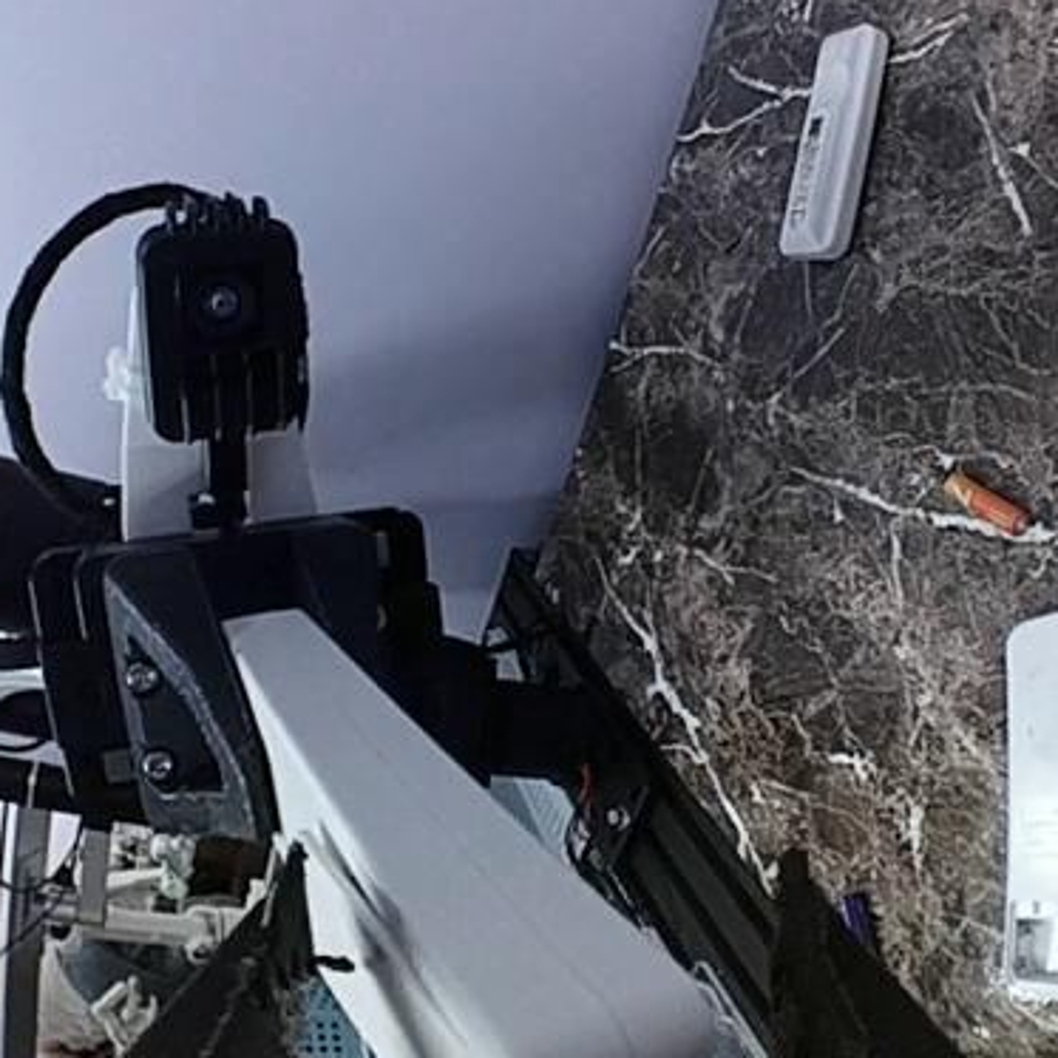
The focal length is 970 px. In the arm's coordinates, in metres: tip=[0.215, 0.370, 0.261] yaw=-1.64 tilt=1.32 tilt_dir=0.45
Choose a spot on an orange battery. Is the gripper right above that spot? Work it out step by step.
Orange battery: at (977, 500)
Going straight down, the gripper lands at: (535, 940)
Error right in the image ≈ -0.104 m, after correcting for the viewing angle (in raw pixels, the point is right of the landing spot)
Error up in the image ≈ 0.162 m
Image right, in the arm's axes = (cos(yaw), sin(yaw)) = (cos(-1.64), sin(-1.64)) = (-0.069, -0.998)
Image up, in the arm's axes = (-sin(yaw), cos(yaw)) = (0.998, -0.069)
Move = error right × image right + error up × image up = -0.104 × (-0.069, -0.998) + 0.162 × (0.998, -0.069) = (0.169, 0.093) m
New position = tip + move = (0.215, 0.370) + (0.169, 0.093) = (0.384, 0.463) m
Length of the move = √(0.169² + 0.093²) = 0.193 m
Lined up (within 0.02 m)? 0.193 ≥ 0.02, so no
